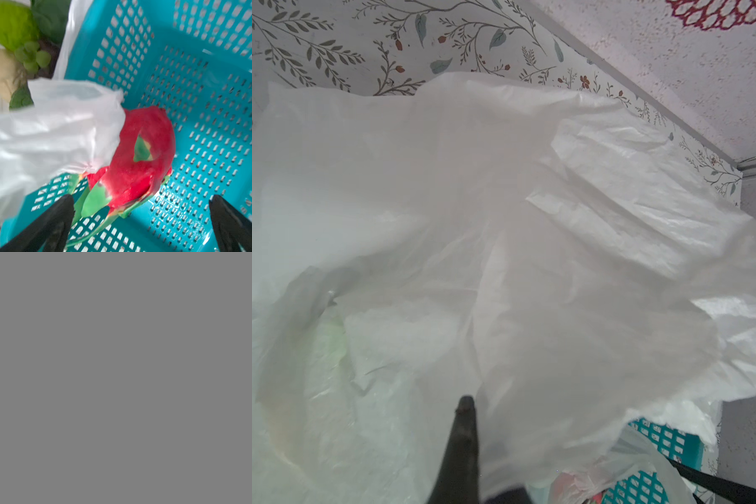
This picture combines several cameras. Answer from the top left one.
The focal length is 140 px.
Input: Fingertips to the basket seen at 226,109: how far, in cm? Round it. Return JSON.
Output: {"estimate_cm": 17}
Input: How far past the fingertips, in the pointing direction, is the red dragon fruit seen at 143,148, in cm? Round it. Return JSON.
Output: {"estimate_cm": 4}
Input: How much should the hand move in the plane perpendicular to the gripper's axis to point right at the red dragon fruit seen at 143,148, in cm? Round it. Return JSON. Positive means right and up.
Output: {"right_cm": 0, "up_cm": 1}
